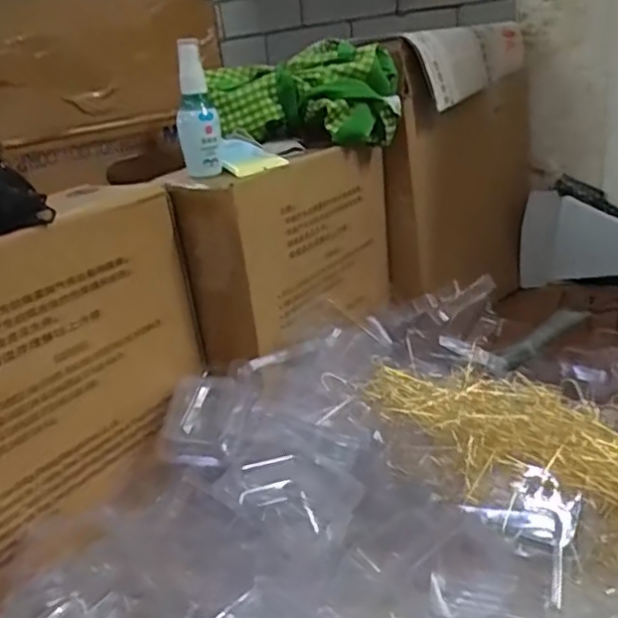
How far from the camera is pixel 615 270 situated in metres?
1.001

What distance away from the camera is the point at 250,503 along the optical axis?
50.3 cm

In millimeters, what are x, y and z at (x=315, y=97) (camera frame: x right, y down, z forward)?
(7, -224, 701)

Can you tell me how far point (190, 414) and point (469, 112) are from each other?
1.768 ft

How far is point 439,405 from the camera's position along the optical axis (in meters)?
0.499

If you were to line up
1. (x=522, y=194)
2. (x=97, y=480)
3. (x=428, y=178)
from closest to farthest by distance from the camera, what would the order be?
(x=97, y=480) < (x=428, y=178) < (x=522, y=194)

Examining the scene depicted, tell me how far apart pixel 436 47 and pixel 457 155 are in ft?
0.477

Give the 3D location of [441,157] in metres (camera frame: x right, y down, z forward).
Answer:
(0.168, -0.192, 0.838)

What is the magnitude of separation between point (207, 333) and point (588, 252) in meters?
0.636

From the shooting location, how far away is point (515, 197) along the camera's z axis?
3.250ft

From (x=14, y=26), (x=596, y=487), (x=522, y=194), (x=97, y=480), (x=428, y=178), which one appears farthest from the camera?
(x=522, y=194)

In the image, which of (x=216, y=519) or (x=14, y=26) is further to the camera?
(x=14, y=26)

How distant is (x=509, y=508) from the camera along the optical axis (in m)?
0.462

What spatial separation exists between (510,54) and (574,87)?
13.6 cm

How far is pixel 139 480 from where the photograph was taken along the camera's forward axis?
595mm

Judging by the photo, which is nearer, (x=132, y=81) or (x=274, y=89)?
(x=274, y=89)

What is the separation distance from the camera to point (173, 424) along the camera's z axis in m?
0.605

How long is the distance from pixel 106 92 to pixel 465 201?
0.486m

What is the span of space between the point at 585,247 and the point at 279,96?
548mm

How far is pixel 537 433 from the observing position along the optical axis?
47.2 centimetres

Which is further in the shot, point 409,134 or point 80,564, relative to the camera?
point 409,134

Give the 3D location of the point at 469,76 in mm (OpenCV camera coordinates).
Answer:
(201, -292, 826)

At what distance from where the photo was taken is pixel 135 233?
591mm
